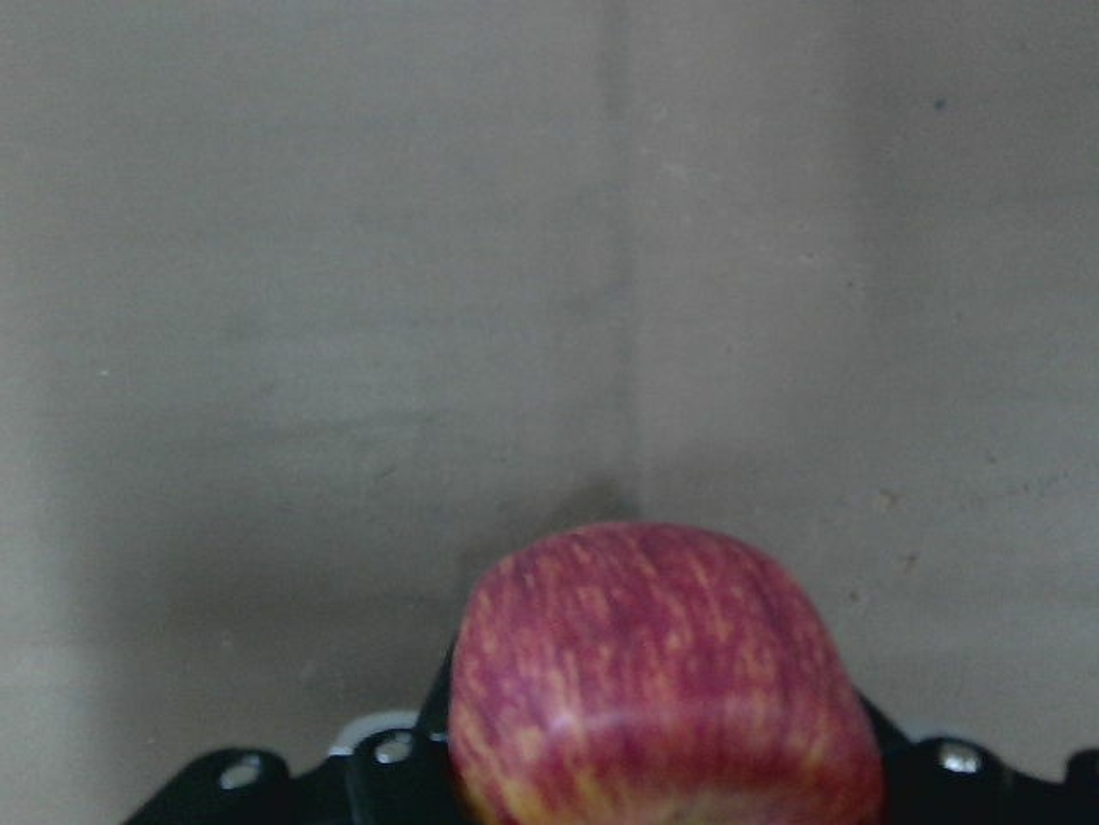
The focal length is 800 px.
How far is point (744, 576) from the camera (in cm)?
11.3
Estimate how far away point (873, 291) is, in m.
0.152
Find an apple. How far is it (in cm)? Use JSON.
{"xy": [646, 674], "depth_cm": 9.7}
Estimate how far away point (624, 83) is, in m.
0.149
